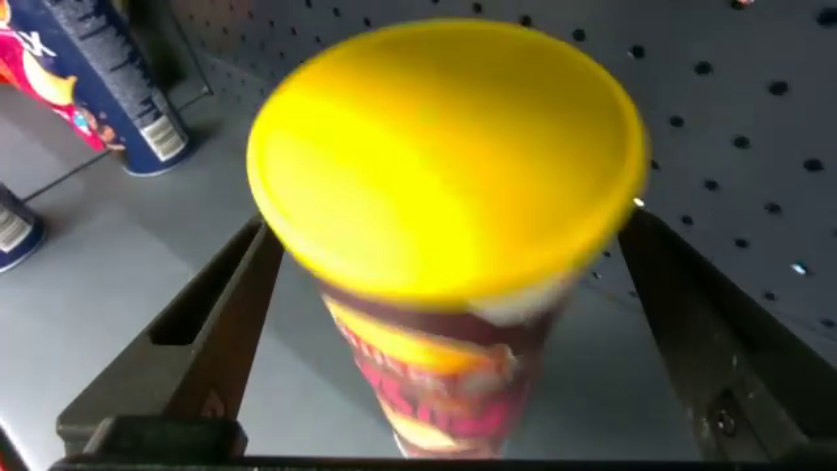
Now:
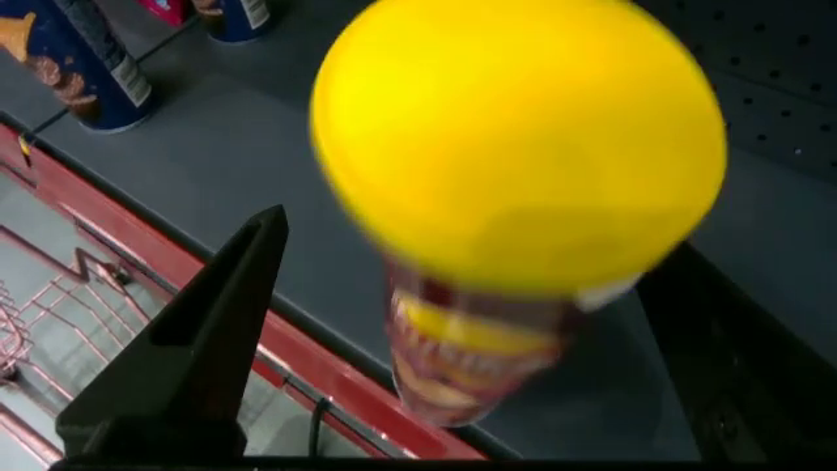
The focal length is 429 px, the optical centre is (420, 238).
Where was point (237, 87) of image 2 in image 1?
[132, 224]
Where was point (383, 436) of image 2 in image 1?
out of view
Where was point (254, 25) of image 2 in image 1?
[164, 157]
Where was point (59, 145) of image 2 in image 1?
out of view
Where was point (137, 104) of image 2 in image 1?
[7, 248]
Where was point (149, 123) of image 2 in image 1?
[23, 267]
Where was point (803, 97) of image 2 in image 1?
[756, 296]
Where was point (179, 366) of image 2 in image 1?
on the gripper
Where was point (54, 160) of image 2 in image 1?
out of view
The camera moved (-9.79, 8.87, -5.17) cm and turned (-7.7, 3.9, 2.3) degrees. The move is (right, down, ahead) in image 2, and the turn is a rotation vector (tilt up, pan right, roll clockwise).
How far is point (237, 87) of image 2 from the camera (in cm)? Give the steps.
In image 1: (132, 224)
Lens distortion: small
With the camera's turn undone = (132, 224) rotated by (7.7, -3.9, -2.3) degrees = (82, 176)
Shift in x = 82 - 237 = -155 px
Pixels from centre = 82 - 420 = -338 px
Depth = (focal length × move right - pixels from centre × move ahead) / shift = (429 × (-9.79) - (-338) × (-5.17)) / (-155) = (-4199.91 - 1747.46) / (-155) = -5947.37 / (-155) = 38.4 cm
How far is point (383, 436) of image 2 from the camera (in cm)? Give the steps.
In image 1: out of view, so can't triangulate
Depth by eye ≈ 25.6 cm
